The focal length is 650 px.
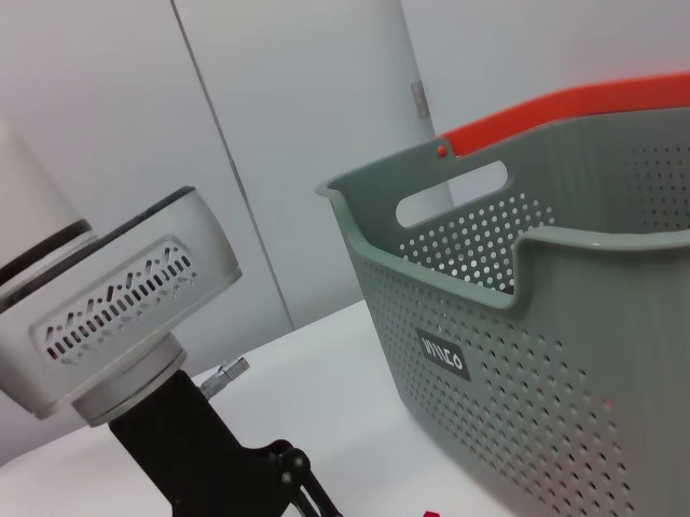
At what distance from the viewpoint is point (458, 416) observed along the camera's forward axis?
394 mm

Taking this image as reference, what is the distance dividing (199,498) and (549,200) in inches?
15.70

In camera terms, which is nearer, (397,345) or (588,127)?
(397,345)

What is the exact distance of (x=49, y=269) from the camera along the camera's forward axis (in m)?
0.275

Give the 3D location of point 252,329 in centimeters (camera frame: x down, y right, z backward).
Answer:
(8.2, -12.1, -80.5)

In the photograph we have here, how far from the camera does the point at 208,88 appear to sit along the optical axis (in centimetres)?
72.5

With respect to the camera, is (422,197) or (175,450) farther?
(422,197)

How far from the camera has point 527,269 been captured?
10.00 inches

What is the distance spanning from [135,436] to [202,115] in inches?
19.43

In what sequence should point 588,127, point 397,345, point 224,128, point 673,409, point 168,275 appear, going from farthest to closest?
point 224,128 → point 588,127 → point 397,345 → point 168,275 → point 673,409

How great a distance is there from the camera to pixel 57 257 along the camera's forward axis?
0.280 metres

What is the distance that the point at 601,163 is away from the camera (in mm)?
544

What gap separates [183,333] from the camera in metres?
0.779

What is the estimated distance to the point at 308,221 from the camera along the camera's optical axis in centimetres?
79.9

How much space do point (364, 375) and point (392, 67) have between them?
15.11 inches

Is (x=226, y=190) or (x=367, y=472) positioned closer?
(x=367, y=472)

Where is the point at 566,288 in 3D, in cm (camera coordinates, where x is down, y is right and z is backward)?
(0.9, 7.9, -24.1)

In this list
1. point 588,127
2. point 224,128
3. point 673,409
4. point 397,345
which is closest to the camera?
point 673,409

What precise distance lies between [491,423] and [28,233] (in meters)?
0.246

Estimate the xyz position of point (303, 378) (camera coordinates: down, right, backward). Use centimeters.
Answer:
(11.6, -4.7, -64.9)

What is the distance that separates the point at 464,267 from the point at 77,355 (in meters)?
0.369

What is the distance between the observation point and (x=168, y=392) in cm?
30.7

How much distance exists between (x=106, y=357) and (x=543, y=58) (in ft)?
1.554
